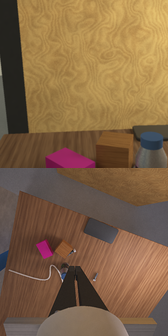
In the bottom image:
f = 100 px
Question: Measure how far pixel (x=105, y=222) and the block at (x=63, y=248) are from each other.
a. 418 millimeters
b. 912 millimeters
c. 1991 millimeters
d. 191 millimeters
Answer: b

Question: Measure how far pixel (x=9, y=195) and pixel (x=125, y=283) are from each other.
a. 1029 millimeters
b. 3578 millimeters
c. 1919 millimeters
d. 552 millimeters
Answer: a

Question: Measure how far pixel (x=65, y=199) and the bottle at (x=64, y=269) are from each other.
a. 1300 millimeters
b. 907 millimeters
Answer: b

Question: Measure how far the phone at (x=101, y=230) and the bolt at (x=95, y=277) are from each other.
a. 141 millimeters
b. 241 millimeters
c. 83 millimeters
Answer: b

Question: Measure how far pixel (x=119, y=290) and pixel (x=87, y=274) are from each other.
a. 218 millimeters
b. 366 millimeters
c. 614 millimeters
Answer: a

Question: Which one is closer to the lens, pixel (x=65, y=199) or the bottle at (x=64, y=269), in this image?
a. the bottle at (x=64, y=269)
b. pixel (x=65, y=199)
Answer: a

